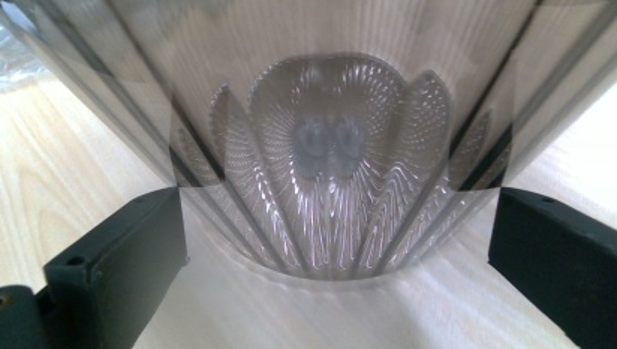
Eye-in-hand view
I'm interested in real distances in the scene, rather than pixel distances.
Straight-line distance, the spot at pixel (78, 140) to the spot at pixel (232, 301): 15.5 centimetres.
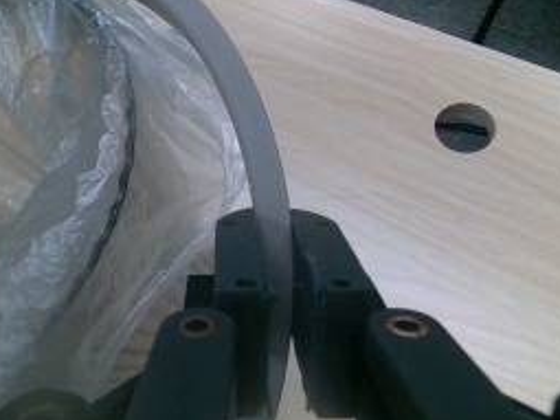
Straight-line distance, the spot at pixel (269, 218) to the spot at pixel (354, 89): 38.5 centimetres.
